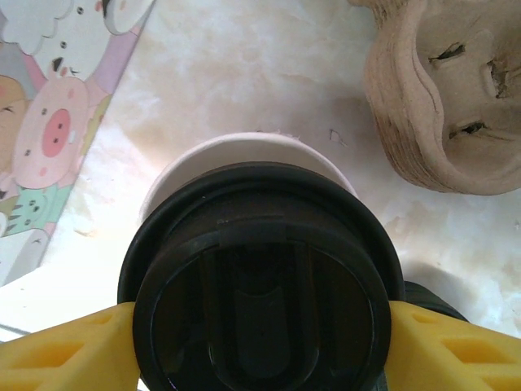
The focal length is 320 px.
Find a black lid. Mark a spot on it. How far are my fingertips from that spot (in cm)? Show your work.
Where the fingertips would meet: at (262, 320), depth ≈ 9.3 cm
Black lid: at (269, 284), depth ≈ 8.1 cm
Forward = object depth - fingertip depth = 8.1 - 9.3 = -1.2 cm
Right of the fingertips ≈ 0.1 cm
Down from the fingertips ≈ -1.4 cm
Total distance = √(forward² + right² + down²) = √((-1.2)² + 0.1² + (-1.4)²) = 1.8 cm
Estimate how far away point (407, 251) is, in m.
0.235
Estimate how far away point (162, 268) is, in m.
0.078
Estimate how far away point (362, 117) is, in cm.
22.4
